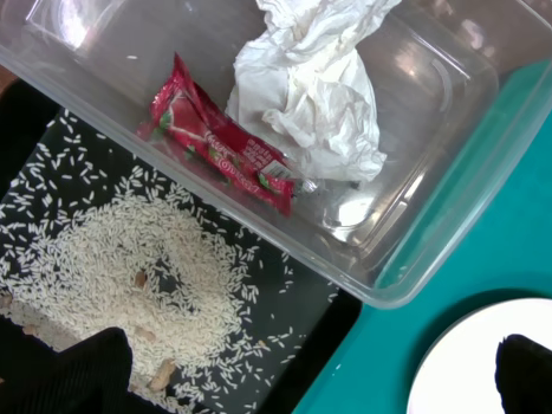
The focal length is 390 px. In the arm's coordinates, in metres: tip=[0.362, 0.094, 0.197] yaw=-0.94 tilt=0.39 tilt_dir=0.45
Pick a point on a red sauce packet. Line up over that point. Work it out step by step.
Red sauce packet: pixel (187, 114)
Going straight down, the gripper lands at: (298, 265)
Gap right in the picture ≈ -0.072 m
Gap up in the picture ≈ 0.087 m
Picture right, in the arm's axes = (cos(yaw), sin(yaw)) = (cos(-0.94), sin(-0.94)) = (0.590, -0.808)
Picture up, in the arm's axes = (-sin(yaw), cos(yaw)) = (0.808, 0.590)
Move = gap right · picture right + gap up · picture up = -0.072 · (0.590, -0.808) + 0.087 · (0.808, 0.590) = (0.028, 0.110) m
New position = tip + move = (0.362, 0.094) + (0.028, 0.110) = (0.390, 0.204) m
Length of the move = √(0.028² + 0.110²) = 0.114 m
Already lined up (within 0.02 m)? 0.114 ≥ 0.02, so no
